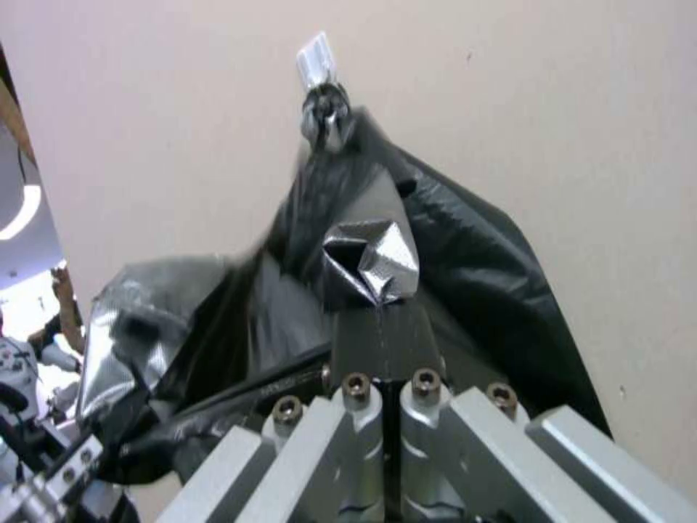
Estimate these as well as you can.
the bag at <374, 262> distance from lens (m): 0.13
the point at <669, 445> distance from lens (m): 0.33
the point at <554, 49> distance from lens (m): 0.34
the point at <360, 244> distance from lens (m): 0.14
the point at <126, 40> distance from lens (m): 0.55
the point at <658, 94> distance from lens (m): 0.31
